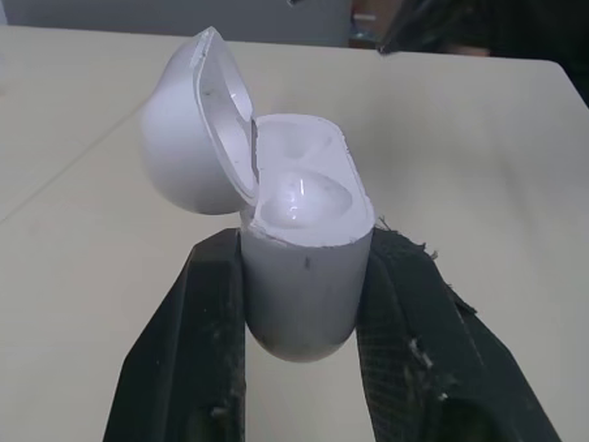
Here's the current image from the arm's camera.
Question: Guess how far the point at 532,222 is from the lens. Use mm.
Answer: Looks like 311 millimeters.

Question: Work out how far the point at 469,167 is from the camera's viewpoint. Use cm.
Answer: It's about 35.8 centimeters away.

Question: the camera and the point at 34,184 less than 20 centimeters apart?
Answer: no

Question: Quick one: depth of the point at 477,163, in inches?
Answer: The camera is 14.3 inches from the point at 477,163.

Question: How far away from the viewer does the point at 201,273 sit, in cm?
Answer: It's 7.4 centimeters away.

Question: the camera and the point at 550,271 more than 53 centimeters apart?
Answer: no

